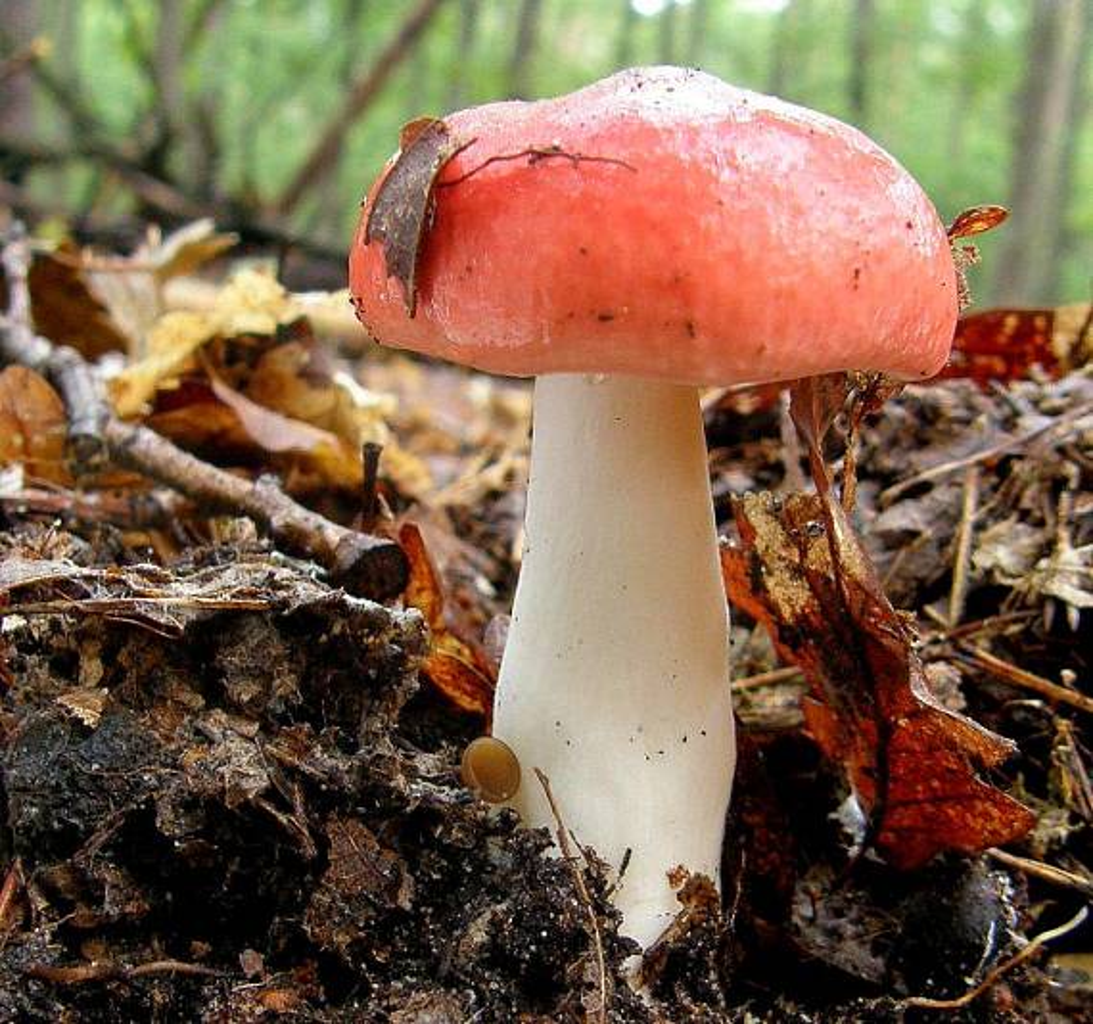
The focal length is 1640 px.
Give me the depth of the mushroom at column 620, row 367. 5.5 inches
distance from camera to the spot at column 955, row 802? 6.6 inches
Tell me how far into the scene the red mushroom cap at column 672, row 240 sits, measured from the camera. 5.3 inches
